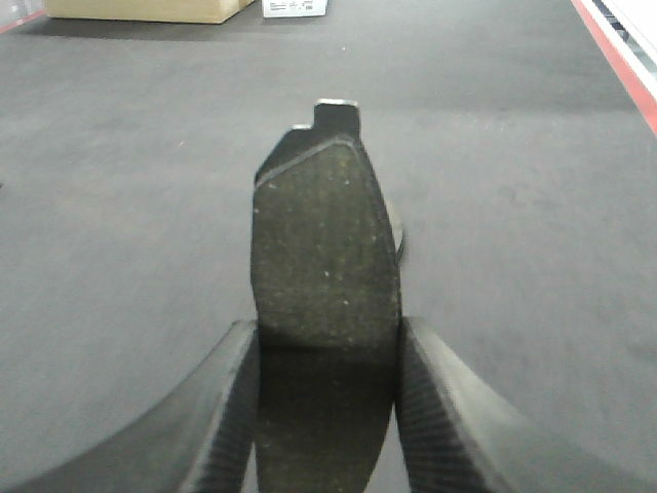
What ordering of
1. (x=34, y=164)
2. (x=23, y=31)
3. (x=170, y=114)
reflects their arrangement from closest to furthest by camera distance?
1. (x=34, y=164)
2. (x=170, y=114)
3. (x=23, y=31)

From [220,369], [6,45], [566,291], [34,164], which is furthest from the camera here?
[6,45]

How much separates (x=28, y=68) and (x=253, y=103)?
0.501m

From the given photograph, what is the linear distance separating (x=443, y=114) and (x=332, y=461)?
0.665 m

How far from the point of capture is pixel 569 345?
39.9cm

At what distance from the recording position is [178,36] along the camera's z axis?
108.7 centimetres

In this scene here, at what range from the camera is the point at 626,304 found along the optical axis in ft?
1.408

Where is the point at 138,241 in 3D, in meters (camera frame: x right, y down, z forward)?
(-0.198, 0.012, 0.527)

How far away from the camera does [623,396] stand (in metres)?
0.363

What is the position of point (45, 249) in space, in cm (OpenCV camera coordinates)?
(-29.2, 2.0, 52.6)

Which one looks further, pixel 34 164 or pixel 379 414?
pixel 34 164

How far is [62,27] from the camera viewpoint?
1191 millimetres

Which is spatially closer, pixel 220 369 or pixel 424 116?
pixel 220 369

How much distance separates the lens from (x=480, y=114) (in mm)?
726

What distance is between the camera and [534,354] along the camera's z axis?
1.293 feet

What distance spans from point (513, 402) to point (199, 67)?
2.619ft

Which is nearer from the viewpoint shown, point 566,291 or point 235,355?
point 235,355

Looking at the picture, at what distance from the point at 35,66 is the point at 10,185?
47.3 centimetres

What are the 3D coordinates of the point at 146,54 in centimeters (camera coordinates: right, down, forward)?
(-35.8, -34.3, 99.9)

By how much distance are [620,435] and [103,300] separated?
16.69 inches

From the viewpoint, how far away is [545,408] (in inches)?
14.13

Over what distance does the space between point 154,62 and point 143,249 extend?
578mm

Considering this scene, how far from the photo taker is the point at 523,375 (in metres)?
0.380
